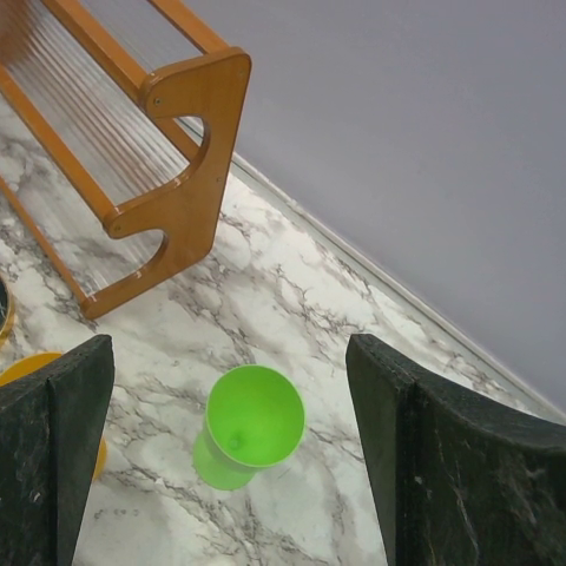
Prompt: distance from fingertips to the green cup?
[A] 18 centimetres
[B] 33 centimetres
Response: B

